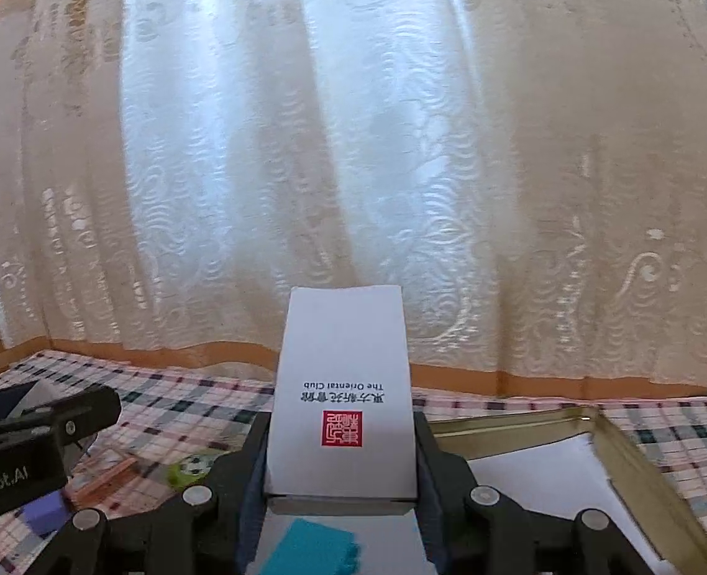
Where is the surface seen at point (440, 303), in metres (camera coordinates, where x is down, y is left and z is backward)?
(0.015, -0.087, -0.375)

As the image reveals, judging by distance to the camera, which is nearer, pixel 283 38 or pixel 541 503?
pixel 541 503

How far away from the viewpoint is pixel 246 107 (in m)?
0.370

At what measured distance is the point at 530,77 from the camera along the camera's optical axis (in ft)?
0.969

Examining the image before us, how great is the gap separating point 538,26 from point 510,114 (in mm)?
103

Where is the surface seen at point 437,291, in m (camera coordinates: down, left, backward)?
(0.003, -0.083, -0.371)

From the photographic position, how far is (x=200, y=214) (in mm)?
438

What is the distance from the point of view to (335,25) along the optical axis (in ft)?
1.046

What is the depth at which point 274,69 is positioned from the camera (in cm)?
33.6

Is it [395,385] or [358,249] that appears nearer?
[395,385]

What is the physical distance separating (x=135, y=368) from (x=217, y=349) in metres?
0.138

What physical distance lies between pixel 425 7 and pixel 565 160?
0.637 feet

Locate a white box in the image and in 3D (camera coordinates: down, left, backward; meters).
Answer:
(343,392), at (0.030, 0.003, -0.107)

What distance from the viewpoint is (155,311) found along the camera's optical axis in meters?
0.457

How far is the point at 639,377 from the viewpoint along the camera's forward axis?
33.8 centimetres

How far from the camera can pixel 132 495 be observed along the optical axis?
0.244 m

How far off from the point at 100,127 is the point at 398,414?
51.4 centimetres

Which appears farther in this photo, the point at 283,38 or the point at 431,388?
the point at 431,388
